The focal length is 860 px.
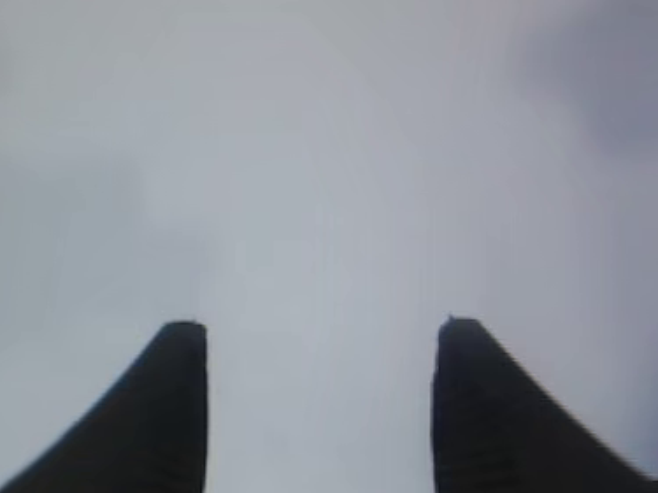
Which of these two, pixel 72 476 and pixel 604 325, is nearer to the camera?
pixel 72 476

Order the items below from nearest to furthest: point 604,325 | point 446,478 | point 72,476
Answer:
1. point 72,476
2. point 446,478
3. point 604,325

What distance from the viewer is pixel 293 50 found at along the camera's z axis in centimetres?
35.0

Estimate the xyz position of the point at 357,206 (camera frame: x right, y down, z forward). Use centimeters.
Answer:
(1.1, -1.6, 34.4)

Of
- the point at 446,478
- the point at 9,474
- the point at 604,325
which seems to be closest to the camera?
the point at 446,478

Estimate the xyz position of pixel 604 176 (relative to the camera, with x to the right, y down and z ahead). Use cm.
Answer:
(10.4, -2.7, 32.9)

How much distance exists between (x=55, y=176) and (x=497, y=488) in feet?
1.011

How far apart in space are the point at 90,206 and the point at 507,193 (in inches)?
6.76

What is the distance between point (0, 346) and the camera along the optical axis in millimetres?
365

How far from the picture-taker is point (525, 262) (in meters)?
0.333

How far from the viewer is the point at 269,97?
1.151 ft

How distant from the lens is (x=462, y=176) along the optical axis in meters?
0.337

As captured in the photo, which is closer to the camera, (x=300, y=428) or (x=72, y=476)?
(x=72, y=476)

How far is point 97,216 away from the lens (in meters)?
0.361

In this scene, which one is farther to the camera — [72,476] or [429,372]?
[429,372]

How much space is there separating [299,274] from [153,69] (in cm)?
10.7

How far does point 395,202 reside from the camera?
0.341 metres

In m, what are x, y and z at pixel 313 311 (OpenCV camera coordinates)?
(-0.006, 0.025, 0.345)

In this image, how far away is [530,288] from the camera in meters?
0.332

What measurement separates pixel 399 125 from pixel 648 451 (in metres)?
0.149

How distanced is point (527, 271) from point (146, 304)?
0.500 ft

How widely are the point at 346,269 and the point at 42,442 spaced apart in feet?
0.470

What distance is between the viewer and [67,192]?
36.3cm
